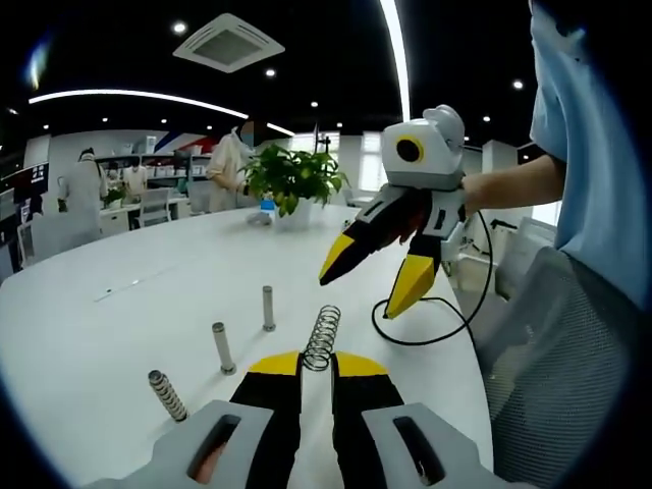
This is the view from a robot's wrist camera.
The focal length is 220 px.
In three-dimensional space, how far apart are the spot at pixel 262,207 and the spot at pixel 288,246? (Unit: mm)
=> Just about 909 millimeters.
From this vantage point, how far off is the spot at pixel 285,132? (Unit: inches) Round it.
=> I'd say 216 inches.
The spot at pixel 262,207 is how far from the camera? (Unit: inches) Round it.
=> Roughly 56 inches.
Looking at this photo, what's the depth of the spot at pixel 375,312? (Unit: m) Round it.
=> Its depth is about 0.31 meters.
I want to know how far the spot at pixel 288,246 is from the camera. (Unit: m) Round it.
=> 0.62 meters, roughly.
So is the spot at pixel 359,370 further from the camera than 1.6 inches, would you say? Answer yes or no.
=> Yes.
